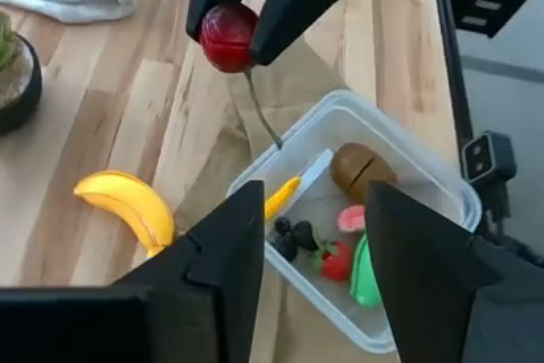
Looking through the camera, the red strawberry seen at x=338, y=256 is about 37.3 cm away.
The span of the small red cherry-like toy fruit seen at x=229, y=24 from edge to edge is 1.8 cm.
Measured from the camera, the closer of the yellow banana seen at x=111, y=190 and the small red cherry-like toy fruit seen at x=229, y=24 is the small red cherry-like toy fruit.
